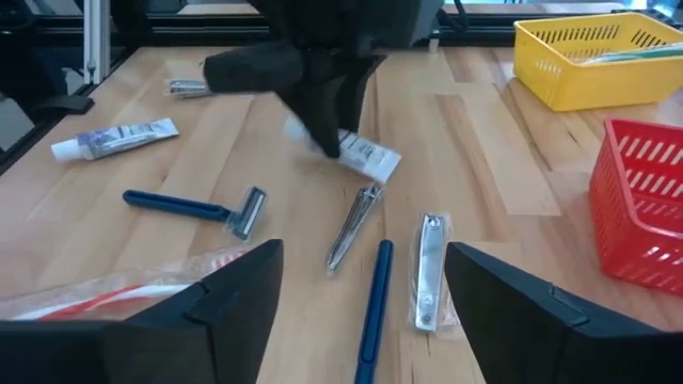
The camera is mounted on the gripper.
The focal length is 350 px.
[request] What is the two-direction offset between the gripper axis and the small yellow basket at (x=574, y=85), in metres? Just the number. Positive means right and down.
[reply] (0.21, -0.04)
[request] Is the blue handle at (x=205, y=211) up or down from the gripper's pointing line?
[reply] down
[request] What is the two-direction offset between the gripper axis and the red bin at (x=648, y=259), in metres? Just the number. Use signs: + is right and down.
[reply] (0.17, 0.05)
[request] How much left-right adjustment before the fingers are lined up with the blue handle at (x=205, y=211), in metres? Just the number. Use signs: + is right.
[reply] -0.11
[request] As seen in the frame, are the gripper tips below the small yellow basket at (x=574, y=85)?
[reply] yes
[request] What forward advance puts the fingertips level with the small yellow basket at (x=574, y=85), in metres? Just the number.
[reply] 0.24
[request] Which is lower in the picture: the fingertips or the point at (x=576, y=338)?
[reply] the point at (x=576, y=338)
